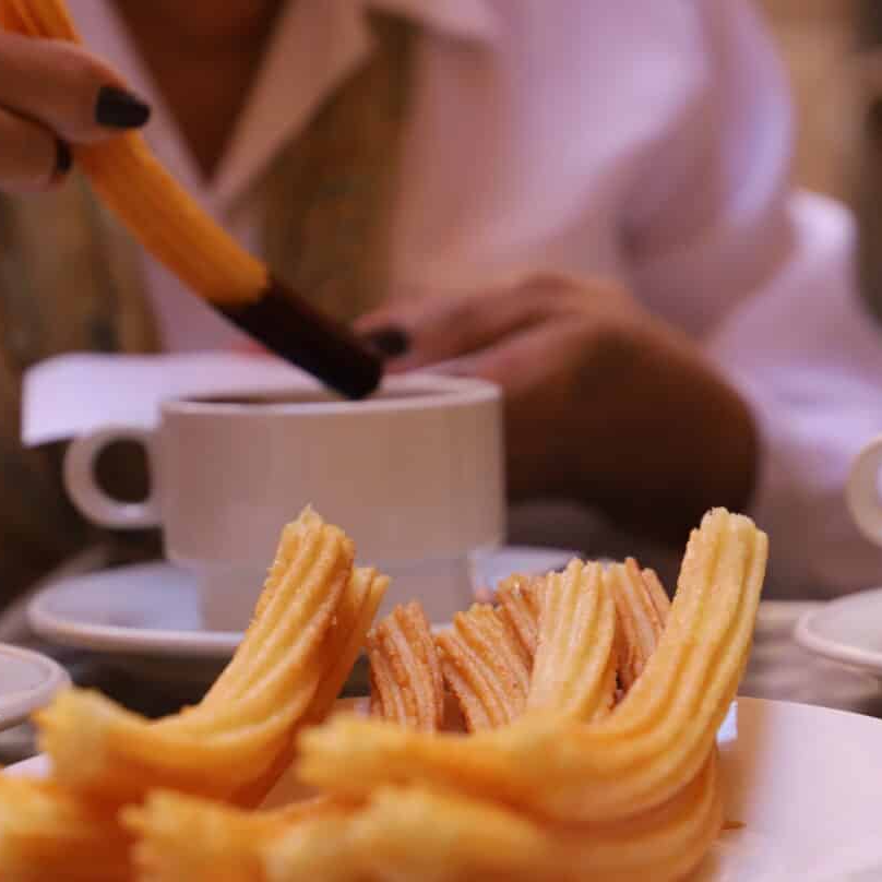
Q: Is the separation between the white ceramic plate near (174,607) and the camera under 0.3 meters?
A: no
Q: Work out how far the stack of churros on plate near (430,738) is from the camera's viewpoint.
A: 0.428 meters
